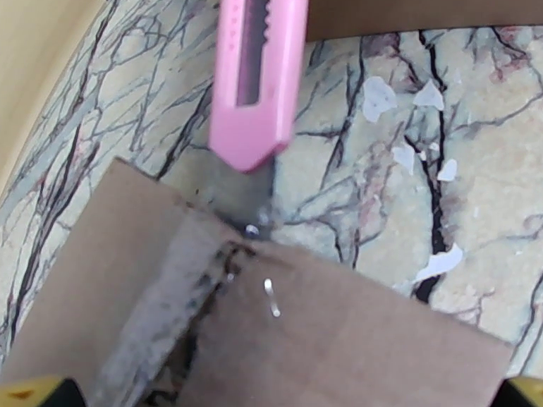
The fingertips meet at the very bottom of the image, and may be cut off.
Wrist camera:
Tool tip up/down in camera frame to the pink cutter seen at (258, 64) - up
end effector advance needed to reach the pink cutter seen at (258, 64) - 6.8 cm
